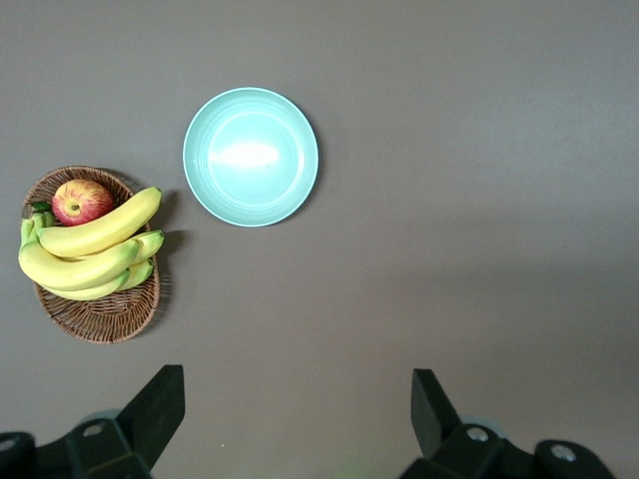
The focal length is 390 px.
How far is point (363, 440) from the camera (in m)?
0.656
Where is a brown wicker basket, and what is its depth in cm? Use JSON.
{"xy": [110, 319], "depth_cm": 62.7}
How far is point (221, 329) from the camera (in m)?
0.636
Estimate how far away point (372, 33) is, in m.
0.545
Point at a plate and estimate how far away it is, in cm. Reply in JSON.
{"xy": [252, 155], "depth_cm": 57.6}
